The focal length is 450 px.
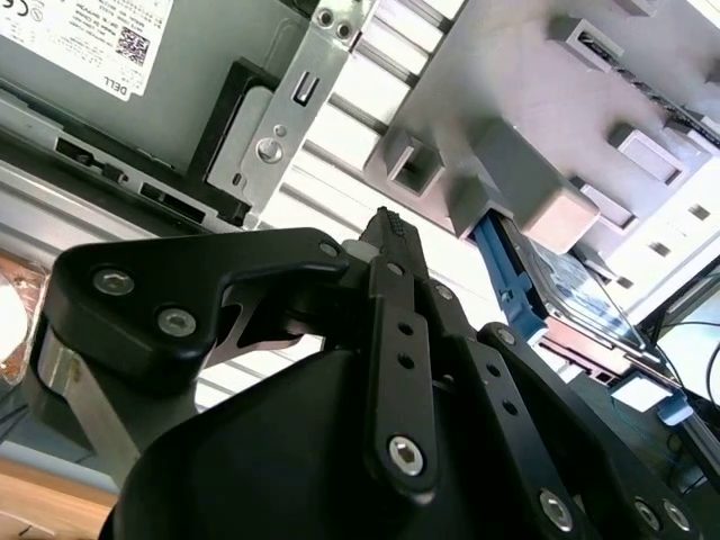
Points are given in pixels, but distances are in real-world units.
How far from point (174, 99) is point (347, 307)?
0.12 meters

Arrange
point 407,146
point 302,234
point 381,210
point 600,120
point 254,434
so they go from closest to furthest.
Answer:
point 254,434, point 302,234, point 381,210, point 407,146, point 600,120

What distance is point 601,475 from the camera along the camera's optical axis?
8.2cm

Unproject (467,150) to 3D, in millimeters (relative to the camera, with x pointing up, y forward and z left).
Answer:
(87, 330, -81)

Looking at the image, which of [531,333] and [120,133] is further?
[531,333]

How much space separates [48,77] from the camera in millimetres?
165

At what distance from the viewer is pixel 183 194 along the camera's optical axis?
0.585 feet

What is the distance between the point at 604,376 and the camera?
0.801ft

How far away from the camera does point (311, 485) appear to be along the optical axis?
61 millimetres

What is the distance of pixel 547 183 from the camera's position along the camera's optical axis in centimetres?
20.9

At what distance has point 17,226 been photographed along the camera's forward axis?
37.7cm

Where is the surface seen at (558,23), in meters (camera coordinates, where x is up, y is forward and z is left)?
(0.158, 0.284, -0.129)

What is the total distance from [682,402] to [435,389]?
228mm

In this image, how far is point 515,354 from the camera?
10.9 cm

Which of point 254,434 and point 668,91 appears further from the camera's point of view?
point 668,91

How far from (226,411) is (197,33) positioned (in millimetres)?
143

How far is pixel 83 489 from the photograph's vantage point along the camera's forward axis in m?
0.89

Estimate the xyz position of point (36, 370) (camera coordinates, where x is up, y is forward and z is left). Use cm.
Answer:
(-1.9, 8.3, 6.1)

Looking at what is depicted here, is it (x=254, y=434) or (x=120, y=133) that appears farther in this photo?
(x=120, y=133)

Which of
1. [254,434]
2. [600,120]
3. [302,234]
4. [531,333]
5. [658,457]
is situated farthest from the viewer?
[658,457]

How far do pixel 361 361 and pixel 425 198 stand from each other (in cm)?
27.9

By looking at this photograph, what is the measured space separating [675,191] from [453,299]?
0.32 meters

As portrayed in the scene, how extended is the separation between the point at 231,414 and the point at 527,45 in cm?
31.1
